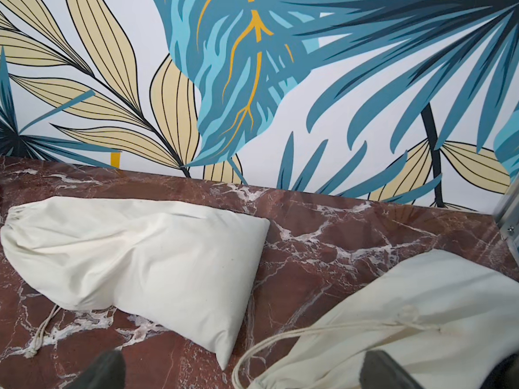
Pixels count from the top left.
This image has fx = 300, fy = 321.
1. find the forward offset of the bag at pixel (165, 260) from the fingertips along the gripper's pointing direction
0.185 m.
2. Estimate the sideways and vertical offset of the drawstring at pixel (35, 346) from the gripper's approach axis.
0.239 m left; 0.209 m down.
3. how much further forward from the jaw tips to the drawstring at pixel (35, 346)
0.168 m.
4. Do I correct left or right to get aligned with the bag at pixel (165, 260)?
Left.
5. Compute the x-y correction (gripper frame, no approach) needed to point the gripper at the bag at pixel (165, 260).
0.082 m left; 0.105 m down.
